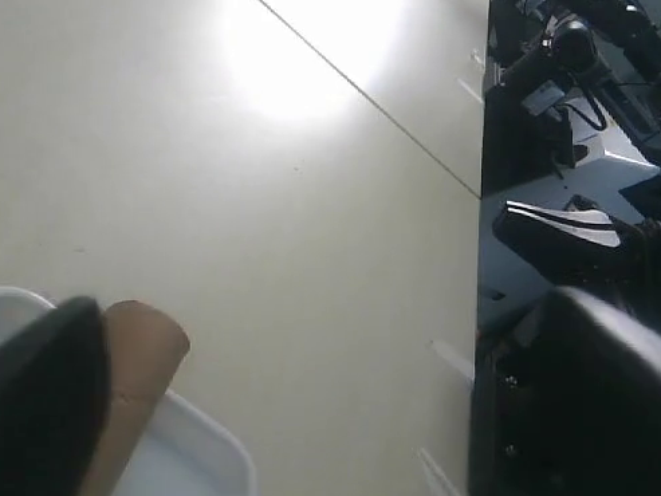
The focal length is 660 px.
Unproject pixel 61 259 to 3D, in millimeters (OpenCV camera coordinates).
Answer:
(-161, 6, 397)

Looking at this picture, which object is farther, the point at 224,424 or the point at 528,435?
the point at 528,435

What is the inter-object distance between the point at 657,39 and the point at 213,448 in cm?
91.8

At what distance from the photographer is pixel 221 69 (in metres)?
0.618

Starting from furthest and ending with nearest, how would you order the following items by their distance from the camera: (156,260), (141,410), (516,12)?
1. (516,12)
2. (156,260)
3. (141,410)

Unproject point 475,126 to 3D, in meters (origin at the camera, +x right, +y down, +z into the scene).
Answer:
(0.212, -0.177, 0.957)

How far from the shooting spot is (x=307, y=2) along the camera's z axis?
827mm

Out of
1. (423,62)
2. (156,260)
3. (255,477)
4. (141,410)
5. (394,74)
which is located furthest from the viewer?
(423,62)

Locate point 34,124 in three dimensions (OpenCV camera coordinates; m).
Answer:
(-0.199, -0.083, 0.438)

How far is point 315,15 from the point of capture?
2.696ft

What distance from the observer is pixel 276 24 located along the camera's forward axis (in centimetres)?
73.9

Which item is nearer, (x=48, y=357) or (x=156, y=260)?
(x=48, y=357)

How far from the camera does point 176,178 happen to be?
0.498 m

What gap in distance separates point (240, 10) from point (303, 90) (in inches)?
4.50

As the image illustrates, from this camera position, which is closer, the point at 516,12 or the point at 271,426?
the point at 271,426

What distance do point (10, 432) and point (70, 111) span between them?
427 mm

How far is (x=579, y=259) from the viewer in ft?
1.385

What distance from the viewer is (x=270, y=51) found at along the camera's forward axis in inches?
27.38

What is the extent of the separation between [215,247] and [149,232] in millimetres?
53

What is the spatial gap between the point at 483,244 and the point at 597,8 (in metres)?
0.410

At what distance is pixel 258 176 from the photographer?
56.4 centimetres

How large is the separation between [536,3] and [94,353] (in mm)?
1529

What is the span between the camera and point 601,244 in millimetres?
417
